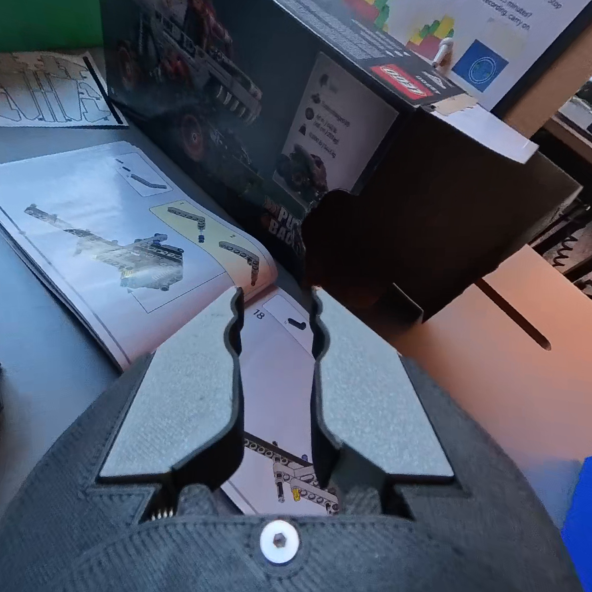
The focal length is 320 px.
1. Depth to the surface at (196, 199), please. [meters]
Its depth is about 0.279 meters.
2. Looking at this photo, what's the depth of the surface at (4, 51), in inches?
About 11.7 inches from the camera.
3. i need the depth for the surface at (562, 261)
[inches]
The camera is 91.2 inches from the surface at (562, 261).
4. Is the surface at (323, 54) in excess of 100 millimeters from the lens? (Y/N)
Y
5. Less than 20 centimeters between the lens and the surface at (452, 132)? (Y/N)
Y
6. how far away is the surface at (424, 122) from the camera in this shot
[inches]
Roughly 6.7 inches from the viewpoint.
